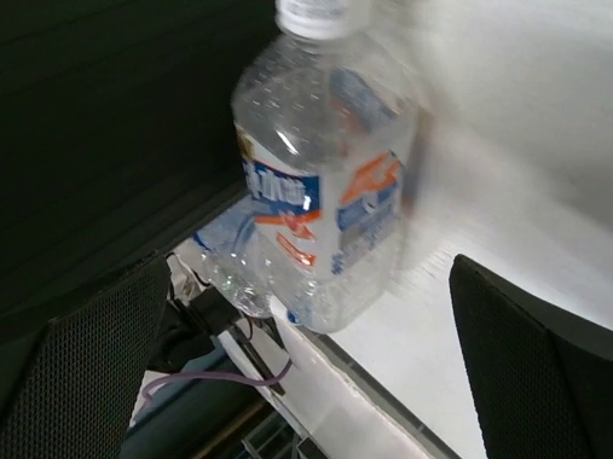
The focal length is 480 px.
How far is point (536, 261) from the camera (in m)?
0.193
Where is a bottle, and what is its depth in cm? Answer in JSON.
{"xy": [324, 108], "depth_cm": 16.6}
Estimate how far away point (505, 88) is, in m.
0.160
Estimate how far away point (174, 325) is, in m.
0.584
